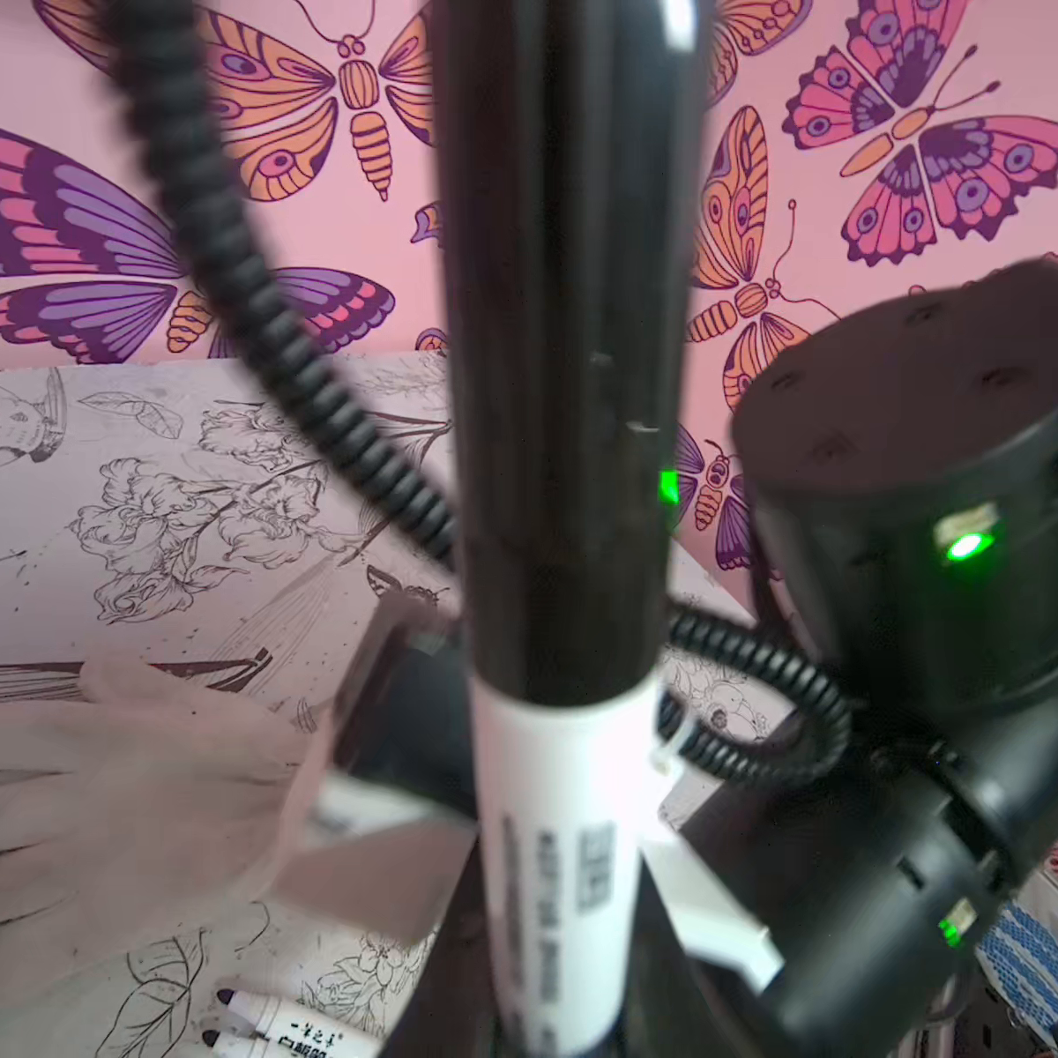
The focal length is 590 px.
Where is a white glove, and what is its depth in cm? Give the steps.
Location: (102, 853)
Edge pixels: (28, 701), (127, 950)
Apparent span = √((127 - 28)² + (950 - 701)²) = 268 px
Real span ≈ 11.6 cm
Distance from the camera = focal length × real span / apparent span = 590 × 11.6 / 268 = 25.5 cm
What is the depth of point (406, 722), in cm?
9.4
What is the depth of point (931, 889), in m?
0.121
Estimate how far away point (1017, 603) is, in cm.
10.3
